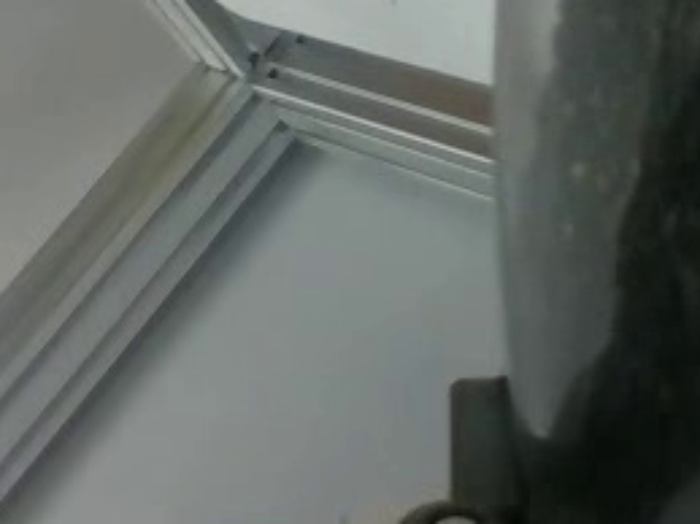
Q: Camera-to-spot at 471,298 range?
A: roughly 35.9 in
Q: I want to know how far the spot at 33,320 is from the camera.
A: roughly 39.7 in
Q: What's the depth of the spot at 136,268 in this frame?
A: roughly 40.6 in
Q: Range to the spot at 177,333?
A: roughly 40.3 in
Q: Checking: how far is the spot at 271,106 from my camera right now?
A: roughly 41.7 in
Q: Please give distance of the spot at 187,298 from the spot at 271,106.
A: roughly 5.3 in
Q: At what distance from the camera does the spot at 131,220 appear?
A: roughly 40.5 in
